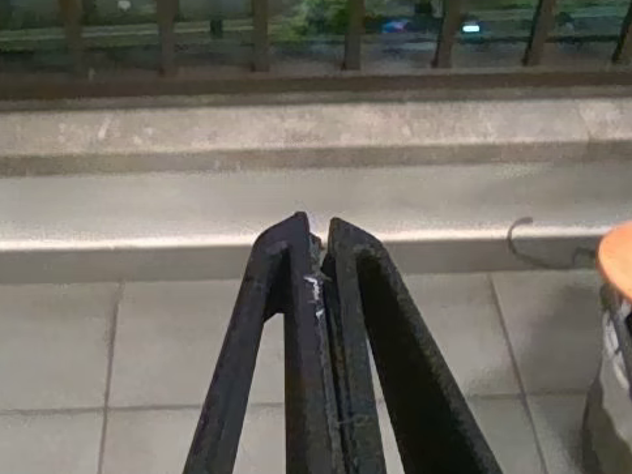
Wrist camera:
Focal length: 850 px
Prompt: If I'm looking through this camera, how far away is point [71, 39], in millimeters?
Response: 1113

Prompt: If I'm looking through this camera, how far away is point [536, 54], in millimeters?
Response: 1189

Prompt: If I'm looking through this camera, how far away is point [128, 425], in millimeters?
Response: 1132

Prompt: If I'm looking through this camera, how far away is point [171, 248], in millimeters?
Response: 1271

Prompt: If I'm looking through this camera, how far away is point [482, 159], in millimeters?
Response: 1179

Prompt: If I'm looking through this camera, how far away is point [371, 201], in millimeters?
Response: 1258

